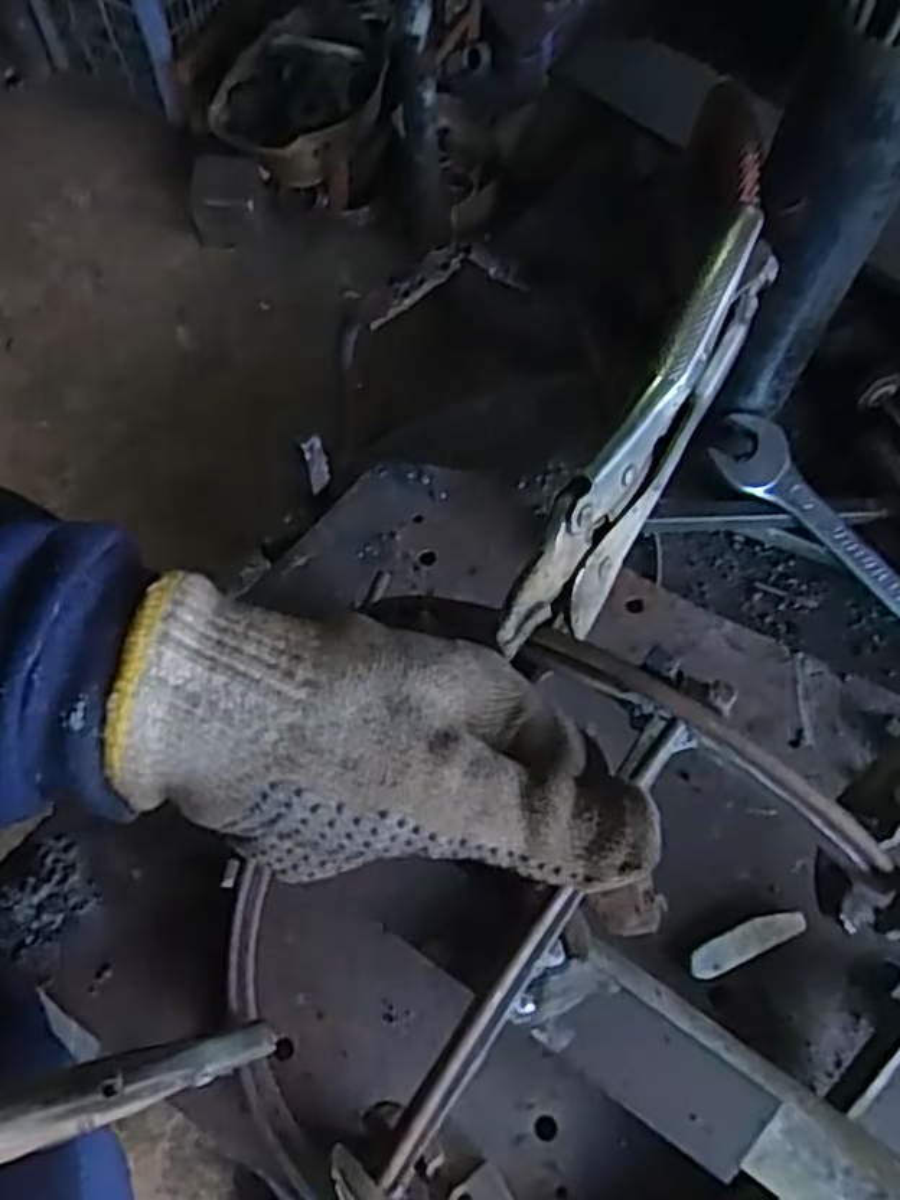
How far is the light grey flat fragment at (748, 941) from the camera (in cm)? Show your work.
Edge pixels: (690, 972), (803, 913)
True span across the view: about 4.8 cm
Apparent span = sqrt((803 - 690)^2 + (972 - 913)^2) = 127 px
Focal length: about 930 px
Depth = focal length * true span / apparent span = 930 * 4.8 / 127 = 35.1 cm
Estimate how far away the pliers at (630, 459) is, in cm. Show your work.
Edge pixels: (754, 203), (510, 660)
True span across the view: about 16.9 cm
Apparent span = sqrt((754 - 510)^2 + (660 - 203)^2) = 518 px
Depth = focal length * true span / apparent span = 930 * 16.9 / 518 = 30.3 cm
